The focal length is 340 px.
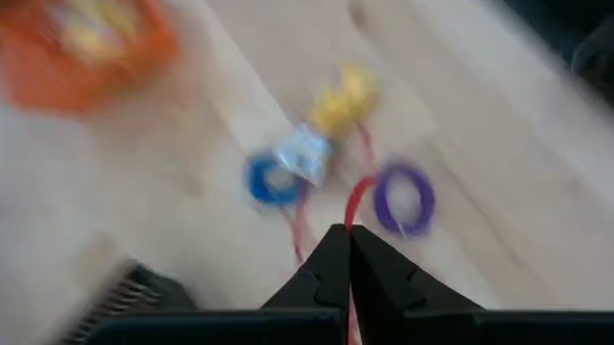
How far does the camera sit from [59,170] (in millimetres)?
378

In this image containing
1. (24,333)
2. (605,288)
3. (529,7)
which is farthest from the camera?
(24,333)

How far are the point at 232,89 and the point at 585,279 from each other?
33.8 cm

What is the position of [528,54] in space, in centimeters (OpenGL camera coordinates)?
(18.7, 10.0, -28.0)

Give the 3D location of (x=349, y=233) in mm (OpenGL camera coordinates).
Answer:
(12, -18, -98)

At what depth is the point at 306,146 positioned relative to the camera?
0.30 m

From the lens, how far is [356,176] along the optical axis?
0.29 metres

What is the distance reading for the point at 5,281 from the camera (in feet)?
1.17

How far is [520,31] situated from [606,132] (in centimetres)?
10.8

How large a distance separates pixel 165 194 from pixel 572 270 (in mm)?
349

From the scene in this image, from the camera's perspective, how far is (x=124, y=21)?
34.0 cm

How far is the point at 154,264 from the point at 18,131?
0.861ft

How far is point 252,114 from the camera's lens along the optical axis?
334mm

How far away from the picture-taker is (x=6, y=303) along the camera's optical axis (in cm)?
35.0

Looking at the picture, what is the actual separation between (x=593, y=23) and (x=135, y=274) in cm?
42.9

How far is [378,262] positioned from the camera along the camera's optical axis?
7.7cm

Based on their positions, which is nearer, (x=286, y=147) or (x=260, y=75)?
(x=286, y=147)

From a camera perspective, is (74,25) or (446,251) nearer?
(446,251)

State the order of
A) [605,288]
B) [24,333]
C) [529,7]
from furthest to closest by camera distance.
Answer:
[24,333], [529,7], [605,288]

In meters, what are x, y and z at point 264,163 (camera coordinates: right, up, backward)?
(-0.039, 0.008, -0.312)

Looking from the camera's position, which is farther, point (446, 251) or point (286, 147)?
point (286, 147)

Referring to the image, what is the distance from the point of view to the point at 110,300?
0.879ft

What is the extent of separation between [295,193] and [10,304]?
0.32 m
